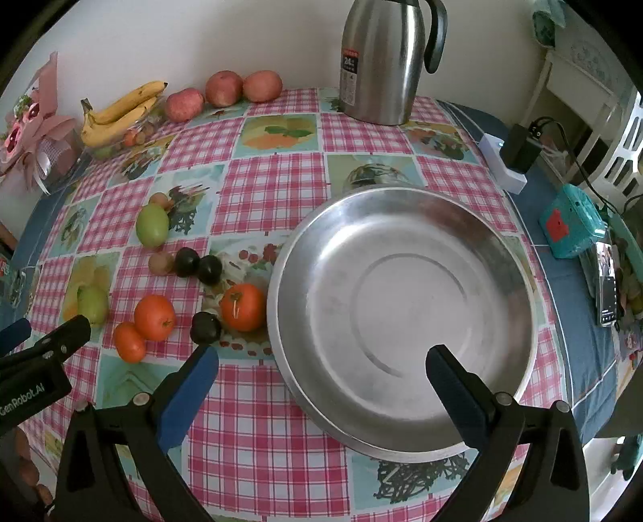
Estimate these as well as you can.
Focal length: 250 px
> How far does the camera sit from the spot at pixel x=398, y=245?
22.5 centimeters.
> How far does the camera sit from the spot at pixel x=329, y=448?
14.7 centimeters.
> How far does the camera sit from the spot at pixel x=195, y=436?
14.5 centimeters.
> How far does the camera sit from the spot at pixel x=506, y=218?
24.7 centimeters.
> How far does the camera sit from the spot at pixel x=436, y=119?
34.9 centimeters.
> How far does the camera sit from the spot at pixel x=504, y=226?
24.1 centimeters.
